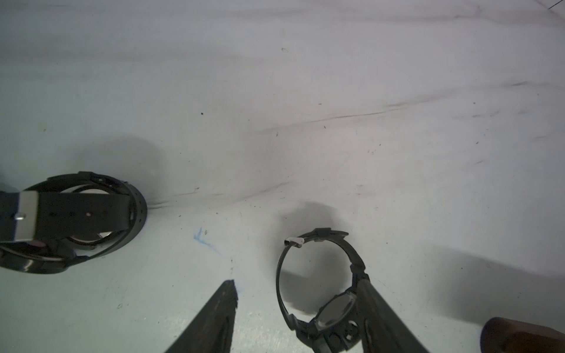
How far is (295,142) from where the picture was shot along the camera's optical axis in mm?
181

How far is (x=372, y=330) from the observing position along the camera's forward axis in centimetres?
7.4

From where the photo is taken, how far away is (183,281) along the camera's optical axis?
0.153m

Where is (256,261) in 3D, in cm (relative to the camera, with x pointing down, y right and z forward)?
(6.6, -3.0, 16.7)

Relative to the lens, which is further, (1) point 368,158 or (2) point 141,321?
(1) point 368,158

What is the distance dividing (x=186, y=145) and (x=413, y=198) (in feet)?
0.724

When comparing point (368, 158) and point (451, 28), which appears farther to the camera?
point (451, 28)

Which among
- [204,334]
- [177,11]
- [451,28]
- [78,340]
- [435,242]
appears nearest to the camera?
[204,334]

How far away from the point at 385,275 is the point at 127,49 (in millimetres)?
288

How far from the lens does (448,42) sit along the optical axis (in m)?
0.233

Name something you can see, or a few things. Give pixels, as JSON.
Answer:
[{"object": "silver buckle", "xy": [26, 216]}]

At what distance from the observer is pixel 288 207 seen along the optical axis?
0.577 ft

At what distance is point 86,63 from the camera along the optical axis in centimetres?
14.8

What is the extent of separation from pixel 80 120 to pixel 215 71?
103 mm

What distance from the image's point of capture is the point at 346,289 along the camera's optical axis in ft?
0.602

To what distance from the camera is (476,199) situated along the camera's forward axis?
0.227 meters

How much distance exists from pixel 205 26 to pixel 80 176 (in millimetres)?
142

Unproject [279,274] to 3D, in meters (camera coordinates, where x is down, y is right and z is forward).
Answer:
(0.078, -0.010, 0.170)
